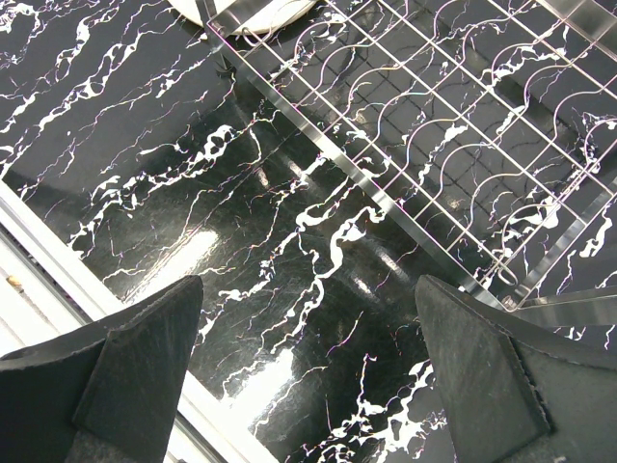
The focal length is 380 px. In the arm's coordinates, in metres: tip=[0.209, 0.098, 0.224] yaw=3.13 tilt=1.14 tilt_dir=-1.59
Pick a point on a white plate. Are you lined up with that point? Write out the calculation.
White plate: at (285, 16)
Where the gripper would land if it went straight down: (309, 317)
Gap right in the picture ≈ -0.025 m
Gap up in the picture ≈ 0.333 m
Picture right, in the arm's axes = (cos(yaw), sin(yaw)) = (cos(3.13), sin(3.13)) = (-1.000, 0.012)
Picture up, in the arm's axes = (-sin(yaw), cos(yaw)) = (-0.012, -1.000)
Move = gap right · picture right + gap up · picture up = -0.025 · (-1.000, 0.012) + 0.333 · (-0.012, -1.000) = (0.021, -0.333) m
Target = tip + move = (0.209, 0.098) + (0.021, -0.333) = (0.230, -0.235) m
Length of the move = √(0.021² + (-0.333)²) = 0.334 m
Lined up (within 0.02 m)? 0.334 ≥ 0.02, so no
